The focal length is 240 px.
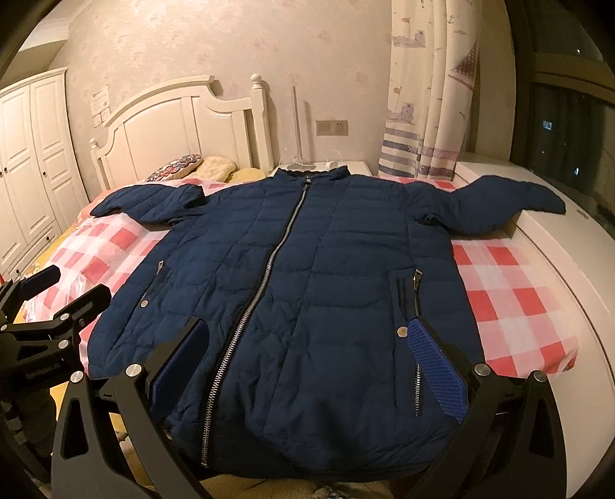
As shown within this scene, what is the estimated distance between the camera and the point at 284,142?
4.102ft

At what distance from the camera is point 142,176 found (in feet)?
4.41

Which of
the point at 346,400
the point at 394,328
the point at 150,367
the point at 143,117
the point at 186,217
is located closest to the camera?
the point at 150,367

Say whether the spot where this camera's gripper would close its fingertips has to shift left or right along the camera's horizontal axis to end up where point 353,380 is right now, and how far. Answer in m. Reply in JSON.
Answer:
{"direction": "right", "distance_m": 0.037}

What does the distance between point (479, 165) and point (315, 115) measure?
35.96 inches

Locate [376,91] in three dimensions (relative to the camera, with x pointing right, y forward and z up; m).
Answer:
(0.372, 1.033, 0.882)

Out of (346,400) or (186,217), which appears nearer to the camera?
(346,400)

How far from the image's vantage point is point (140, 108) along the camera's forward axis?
103.6cm

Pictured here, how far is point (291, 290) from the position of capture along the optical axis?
27.1 cm

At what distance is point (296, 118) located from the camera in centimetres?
116.1

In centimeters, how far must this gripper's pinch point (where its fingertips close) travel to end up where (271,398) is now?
10.2

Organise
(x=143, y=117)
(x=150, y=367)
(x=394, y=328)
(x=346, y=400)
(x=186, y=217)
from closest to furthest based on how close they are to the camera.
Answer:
1. (x=150, y=367)
2. (x=346, y=400)
3. (x=394, y=328)
4. (x=186, y=217)
5. (x=143, y=117)

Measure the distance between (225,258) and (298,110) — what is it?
113.3 centimetres

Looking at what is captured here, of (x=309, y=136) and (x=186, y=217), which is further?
(x=309, y=136)

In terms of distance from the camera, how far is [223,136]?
3.932ft

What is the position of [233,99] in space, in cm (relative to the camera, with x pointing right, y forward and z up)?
(-42.7, 109.9, 88.2)

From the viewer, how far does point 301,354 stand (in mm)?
206

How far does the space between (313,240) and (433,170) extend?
0.51 m

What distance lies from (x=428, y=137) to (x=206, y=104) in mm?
1186

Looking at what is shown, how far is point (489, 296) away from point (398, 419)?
215mm

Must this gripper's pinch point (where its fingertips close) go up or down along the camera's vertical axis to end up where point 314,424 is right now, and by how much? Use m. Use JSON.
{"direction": "down", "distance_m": 0.100}

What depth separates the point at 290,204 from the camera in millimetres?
475

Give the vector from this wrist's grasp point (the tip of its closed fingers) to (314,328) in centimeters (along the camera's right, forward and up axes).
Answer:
(0.5, 9.9, -3.8)

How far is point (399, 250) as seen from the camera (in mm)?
311

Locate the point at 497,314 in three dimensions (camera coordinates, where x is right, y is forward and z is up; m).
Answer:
(0.243, 0.224, -0.079)

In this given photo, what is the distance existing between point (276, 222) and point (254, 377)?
0.28 metres

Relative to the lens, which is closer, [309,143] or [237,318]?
[237,318]
